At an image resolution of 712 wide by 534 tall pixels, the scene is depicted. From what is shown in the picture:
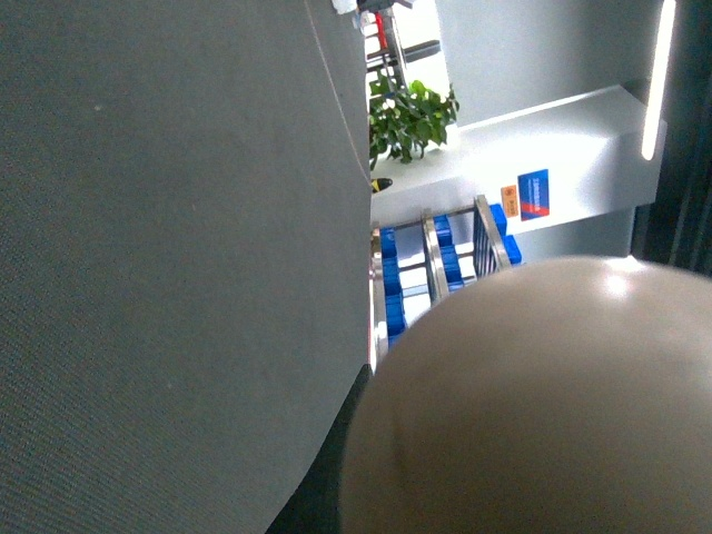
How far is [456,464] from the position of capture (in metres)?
0.07

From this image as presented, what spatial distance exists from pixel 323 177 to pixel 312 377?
1.383 ft

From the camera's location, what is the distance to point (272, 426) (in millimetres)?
417

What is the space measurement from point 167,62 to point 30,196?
0.691 ft

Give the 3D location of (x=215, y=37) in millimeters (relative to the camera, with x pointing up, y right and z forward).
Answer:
(263, -167, 486)

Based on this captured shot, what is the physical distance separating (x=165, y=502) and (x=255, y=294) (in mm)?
221

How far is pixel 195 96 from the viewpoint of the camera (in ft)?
1.35

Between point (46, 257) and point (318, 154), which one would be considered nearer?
point (46, 257)

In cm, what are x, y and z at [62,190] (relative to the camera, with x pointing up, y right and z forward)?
(4.6, -16.3, 23.7)

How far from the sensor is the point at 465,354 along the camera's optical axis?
7.9 cm

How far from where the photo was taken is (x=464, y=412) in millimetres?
72

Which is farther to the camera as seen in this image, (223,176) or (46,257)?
(223,176)

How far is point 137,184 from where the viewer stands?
0.979 feet

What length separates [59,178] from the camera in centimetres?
23.6

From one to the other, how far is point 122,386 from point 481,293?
0.23m

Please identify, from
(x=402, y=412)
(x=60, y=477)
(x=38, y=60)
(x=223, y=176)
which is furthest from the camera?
(x=223, y=176)

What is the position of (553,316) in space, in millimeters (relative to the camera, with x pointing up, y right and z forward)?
(-7, 32, 77)

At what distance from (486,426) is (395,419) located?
17 millimetres

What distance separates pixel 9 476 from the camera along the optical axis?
0.18 meters

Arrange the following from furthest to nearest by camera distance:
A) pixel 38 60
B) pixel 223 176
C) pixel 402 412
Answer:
pixel 223 176 → pixel 38 60 → pixel 402 412

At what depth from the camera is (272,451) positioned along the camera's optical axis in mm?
406

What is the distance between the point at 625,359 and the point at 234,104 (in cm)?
51.4

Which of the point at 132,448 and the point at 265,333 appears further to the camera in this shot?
the point at 265,333
